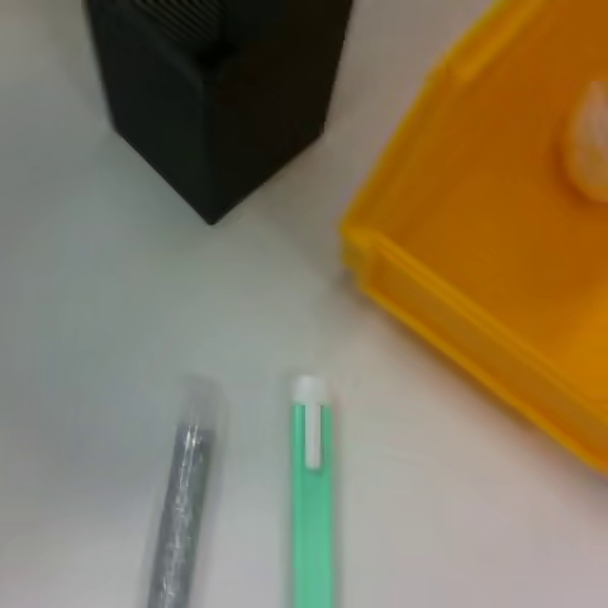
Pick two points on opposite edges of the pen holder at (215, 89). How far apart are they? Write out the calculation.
True size ~ 9.6 cm
Edge pixels: (109, 112), (327, 112)
Size in pixels = 327 - 109 = 218 px
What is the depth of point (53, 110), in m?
0.370
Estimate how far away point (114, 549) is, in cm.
29.7
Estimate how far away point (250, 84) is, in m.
0.274
